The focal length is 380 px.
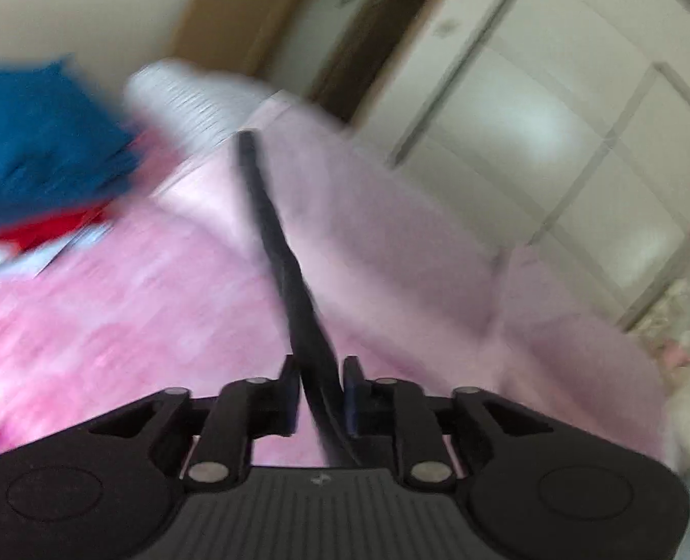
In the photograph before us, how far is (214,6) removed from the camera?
52.88 inches

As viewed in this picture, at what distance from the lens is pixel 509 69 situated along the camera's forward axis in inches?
59.09

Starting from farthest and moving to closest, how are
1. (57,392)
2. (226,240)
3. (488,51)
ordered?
(488,51) > (226,240) > (57,392)

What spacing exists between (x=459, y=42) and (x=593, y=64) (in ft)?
2.271

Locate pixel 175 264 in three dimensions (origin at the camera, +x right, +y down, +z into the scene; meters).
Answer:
(-0.174, -0.016, 0.366)

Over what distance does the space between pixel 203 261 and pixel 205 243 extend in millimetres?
27

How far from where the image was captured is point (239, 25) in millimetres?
1548

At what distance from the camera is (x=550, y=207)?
174.8cm

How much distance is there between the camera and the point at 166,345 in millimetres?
308

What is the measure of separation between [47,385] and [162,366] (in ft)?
0.342

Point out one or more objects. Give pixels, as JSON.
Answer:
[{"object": "pale pink pillow", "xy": [378, 231]}]

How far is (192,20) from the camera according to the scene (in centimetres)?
132.3

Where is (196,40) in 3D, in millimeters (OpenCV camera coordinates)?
(-682, -1129, 1435)

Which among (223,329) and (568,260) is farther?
(568,260)

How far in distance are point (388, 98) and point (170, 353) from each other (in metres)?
1.675

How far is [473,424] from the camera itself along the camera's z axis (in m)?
0.080

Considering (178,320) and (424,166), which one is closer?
(178,320)

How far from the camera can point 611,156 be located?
4.867ft
